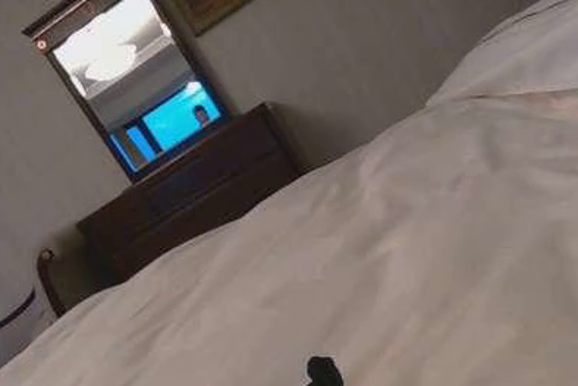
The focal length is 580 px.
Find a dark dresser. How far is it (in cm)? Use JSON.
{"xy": [210, 185], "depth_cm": 284.7}
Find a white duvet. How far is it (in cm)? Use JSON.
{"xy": [542, 266], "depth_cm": 31.9}
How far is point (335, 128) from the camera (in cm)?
324.4
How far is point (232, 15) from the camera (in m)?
3.086
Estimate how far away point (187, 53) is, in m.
3.124
